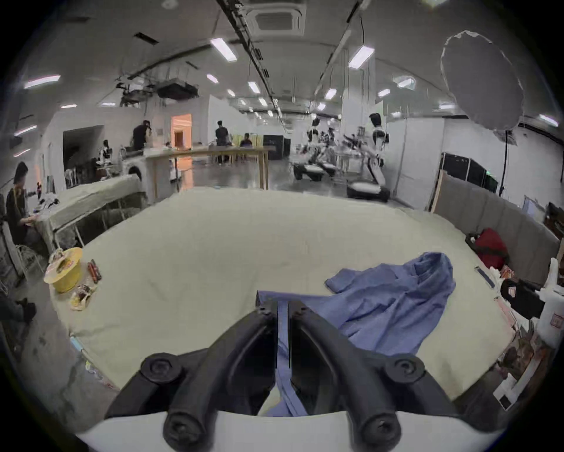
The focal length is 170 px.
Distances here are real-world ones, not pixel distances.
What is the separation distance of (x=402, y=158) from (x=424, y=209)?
1184mm

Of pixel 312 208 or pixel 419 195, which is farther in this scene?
pixel 419 195

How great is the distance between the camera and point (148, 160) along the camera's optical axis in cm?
171.0

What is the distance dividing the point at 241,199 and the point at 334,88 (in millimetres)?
7003

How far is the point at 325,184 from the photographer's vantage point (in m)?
3.69

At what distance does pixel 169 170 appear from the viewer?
225.0 centimetres

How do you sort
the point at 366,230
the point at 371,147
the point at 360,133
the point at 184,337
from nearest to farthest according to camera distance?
the point at 184,337
the point at 366,230
the point at 371,147
the point at 360,133

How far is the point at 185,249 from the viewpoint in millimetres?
455

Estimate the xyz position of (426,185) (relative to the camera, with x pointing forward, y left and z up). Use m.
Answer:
(2.087, -2.459, 0.700)

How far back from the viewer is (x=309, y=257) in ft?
1.50

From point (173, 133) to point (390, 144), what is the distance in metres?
7.84

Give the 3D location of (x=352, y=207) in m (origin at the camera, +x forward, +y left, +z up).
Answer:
(0.903, -0.400, 0.106)

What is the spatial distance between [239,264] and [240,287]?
3.30 inches

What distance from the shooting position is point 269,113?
622.6cm

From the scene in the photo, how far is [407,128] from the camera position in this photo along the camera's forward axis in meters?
2.34

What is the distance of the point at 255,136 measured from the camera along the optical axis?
663.7cm

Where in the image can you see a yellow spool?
(63, 269)

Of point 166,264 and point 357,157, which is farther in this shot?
point 357,157
